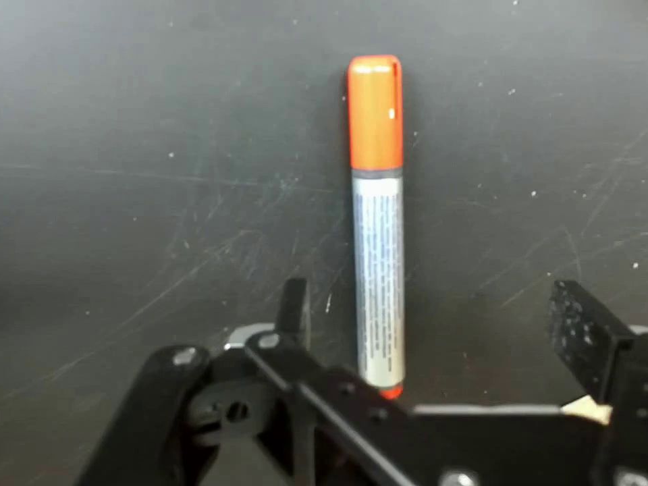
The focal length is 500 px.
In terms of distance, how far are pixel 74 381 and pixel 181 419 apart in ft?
0.458

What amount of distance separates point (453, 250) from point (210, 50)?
0.383 ft

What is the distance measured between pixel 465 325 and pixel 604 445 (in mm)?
134

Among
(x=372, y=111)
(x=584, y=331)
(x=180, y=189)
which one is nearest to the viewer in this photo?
(x=584, y=331)

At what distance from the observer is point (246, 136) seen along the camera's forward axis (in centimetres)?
18.1

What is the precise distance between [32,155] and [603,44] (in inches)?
8.18

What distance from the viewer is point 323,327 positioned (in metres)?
0.206

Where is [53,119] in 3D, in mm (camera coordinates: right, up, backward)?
(-95, 43, -177)

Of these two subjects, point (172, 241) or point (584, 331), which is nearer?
point (584, 331)

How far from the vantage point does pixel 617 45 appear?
0.571 ft

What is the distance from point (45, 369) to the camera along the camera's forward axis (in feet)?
0.681

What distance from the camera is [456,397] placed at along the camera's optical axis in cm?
22.0

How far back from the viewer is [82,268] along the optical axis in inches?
7.65

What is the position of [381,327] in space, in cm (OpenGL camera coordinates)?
(2.2, -3.3, -19.1)

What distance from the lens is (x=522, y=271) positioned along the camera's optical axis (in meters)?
0.201

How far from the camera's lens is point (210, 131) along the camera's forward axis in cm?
18.0

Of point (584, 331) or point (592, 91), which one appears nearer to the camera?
point (584, 331)

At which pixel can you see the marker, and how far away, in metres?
[378,236], 0.178 metres
